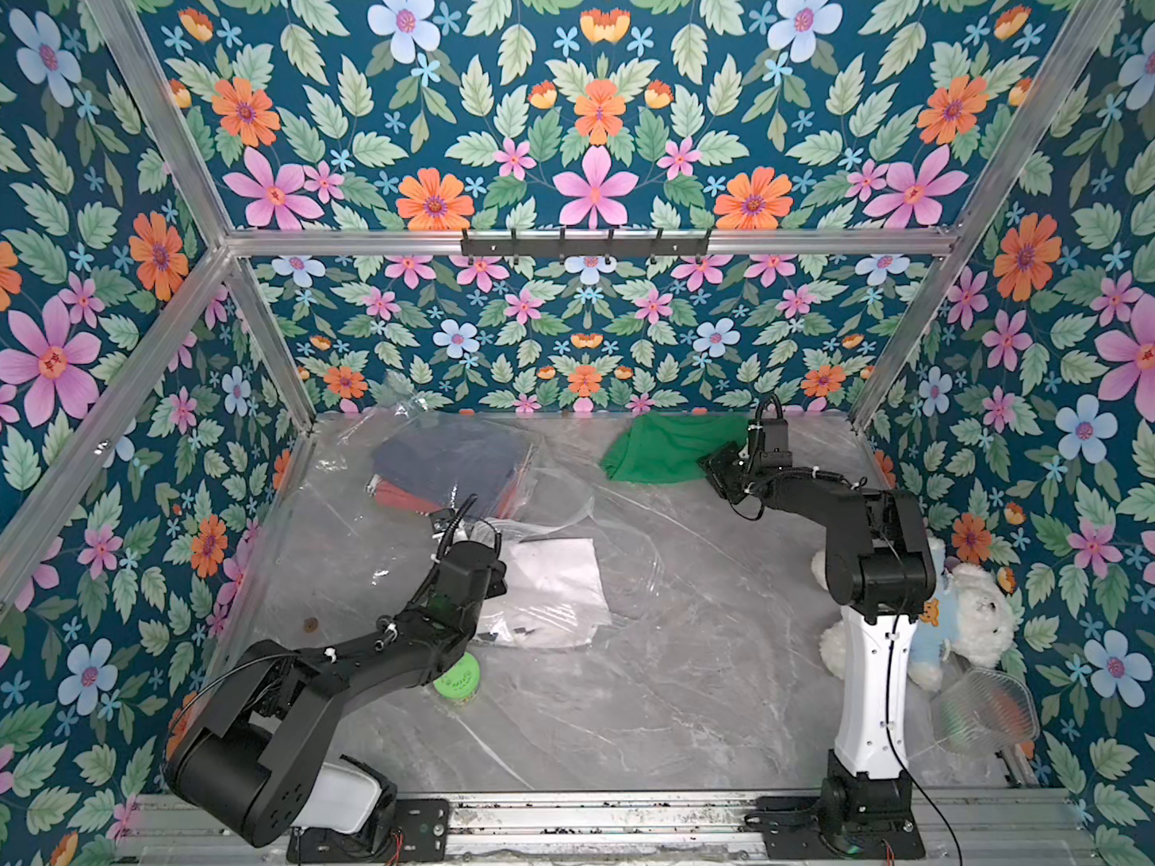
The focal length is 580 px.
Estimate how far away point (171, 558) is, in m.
0.863
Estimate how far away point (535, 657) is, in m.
0.906
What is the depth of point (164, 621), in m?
0.840
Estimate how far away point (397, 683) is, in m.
0.594
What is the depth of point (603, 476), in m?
1.125
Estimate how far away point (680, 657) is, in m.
0.902
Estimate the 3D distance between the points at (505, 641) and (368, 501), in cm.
37.1
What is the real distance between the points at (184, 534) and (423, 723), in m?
0.467
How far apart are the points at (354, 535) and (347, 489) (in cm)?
10.0
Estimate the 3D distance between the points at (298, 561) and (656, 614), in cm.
61.9
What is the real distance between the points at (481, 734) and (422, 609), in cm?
24.1
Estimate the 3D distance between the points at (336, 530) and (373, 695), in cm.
56.6
